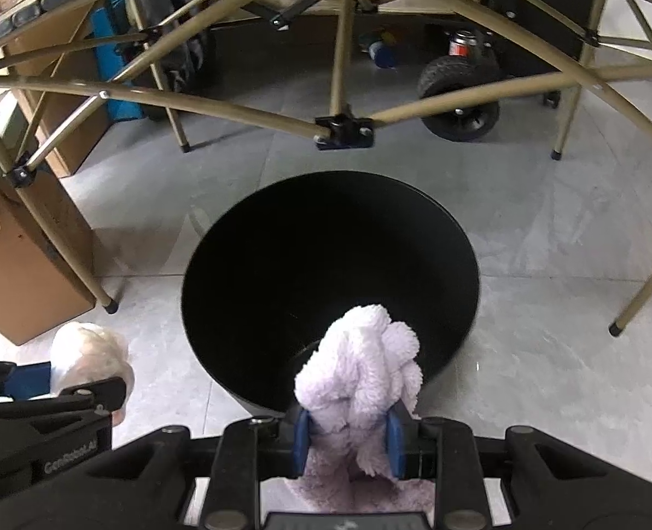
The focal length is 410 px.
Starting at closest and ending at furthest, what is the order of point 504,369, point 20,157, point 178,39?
point 178,39 < point 20,157 < point 504,369

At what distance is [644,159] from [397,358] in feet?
3.42

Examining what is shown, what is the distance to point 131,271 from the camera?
67.9cm

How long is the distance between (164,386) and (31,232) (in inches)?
12.09

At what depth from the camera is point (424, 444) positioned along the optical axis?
92 mm

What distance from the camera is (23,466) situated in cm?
9.2

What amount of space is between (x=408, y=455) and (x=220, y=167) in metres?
0.82

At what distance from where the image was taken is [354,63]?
107.4 cm

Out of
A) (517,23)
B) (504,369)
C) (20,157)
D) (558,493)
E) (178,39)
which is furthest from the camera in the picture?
(517,23)

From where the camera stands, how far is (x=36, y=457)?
9.7cm

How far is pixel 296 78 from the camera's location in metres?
1.04

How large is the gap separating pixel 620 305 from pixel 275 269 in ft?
1.81

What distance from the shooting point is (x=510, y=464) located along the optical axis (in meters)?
0.08

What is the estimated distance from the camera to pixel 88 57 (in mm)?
842

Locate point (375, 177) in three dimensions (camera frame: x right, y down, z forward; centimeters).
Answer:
(4.2, -7.6, 34.5)

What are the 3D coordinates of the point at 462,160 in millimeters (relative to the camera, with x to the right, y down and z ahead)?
(271, -215, 771)

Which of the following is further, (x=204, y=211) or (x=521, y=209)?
(x=204, y=211)

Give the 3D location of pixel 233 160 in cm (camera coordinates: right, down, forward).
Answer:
(-19.6, -22.5, 83.6)

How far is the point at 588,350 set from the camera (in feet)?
1.65

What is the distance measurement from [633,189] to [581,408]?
55.1 cm

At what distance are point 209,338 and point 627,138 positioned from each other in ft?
3.57

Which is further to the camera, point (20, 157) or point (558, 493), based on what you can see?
point (20, 157)
